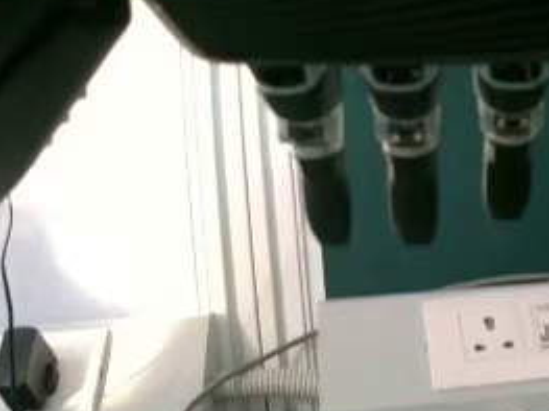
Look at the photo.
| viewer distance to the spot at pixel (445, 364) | 23.5 in |
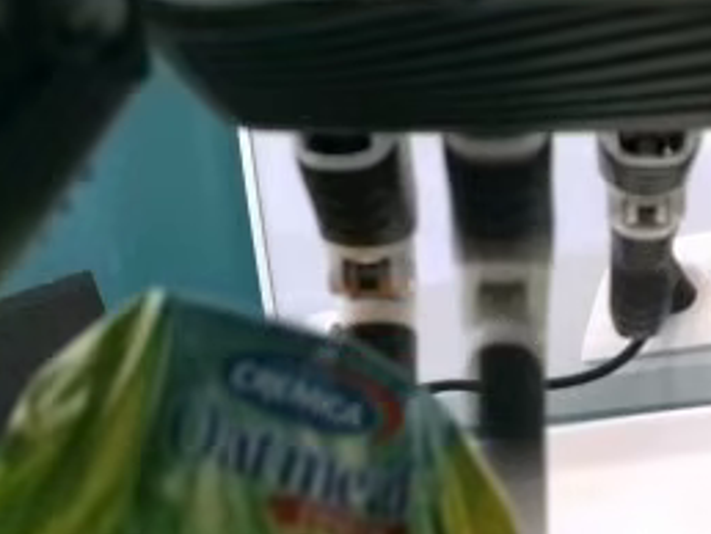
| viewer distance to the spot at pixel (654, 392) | 22.1 in |
